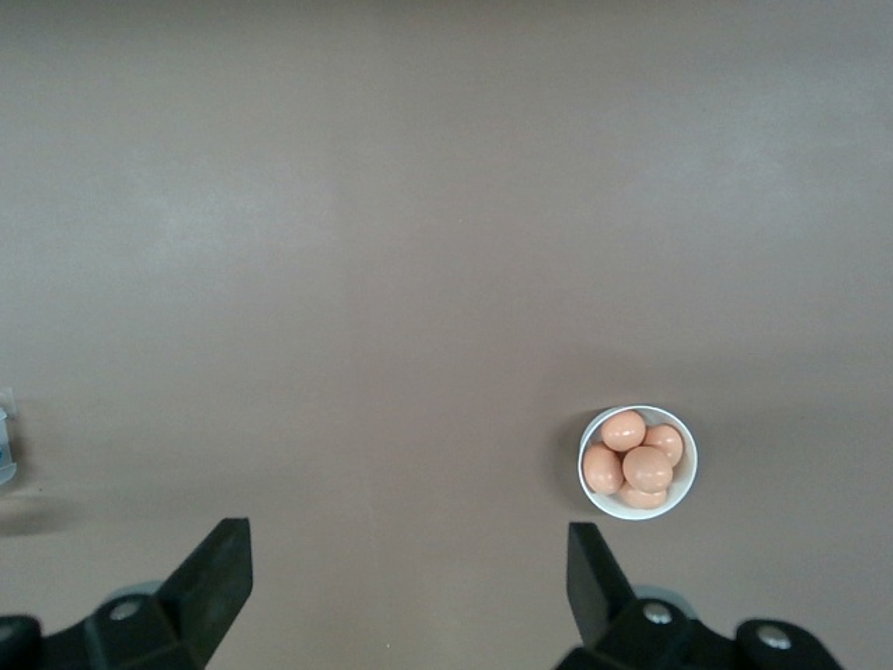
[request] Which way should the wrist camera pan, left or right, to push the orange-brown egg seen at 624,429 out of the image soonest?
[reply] left
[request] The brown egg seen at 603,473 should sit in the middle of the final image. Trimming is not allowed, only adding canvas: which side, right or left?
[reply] right
